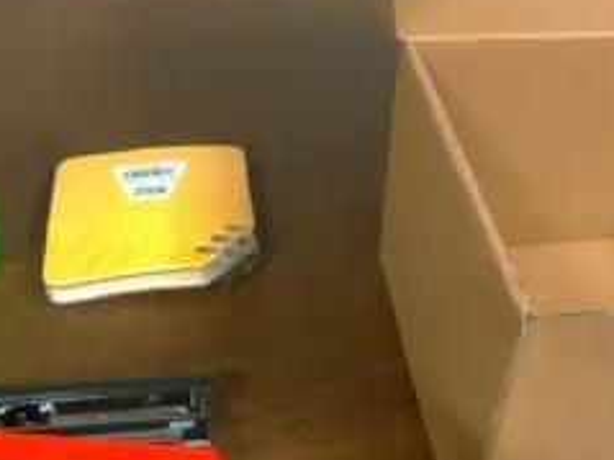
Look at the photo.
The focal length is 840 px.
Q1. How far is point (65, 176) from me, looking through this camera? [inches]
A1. 14.2

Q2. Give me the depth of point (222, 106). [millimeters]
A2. 425

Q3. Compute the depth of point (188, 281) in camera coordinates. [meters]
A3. 0.321

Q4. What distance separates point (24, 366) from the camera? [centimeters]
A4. 30.2

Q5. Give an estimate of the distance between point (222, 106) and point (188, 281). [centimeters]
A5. 13.1

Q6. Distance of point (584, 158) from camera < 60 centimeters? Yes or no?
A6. Yes.

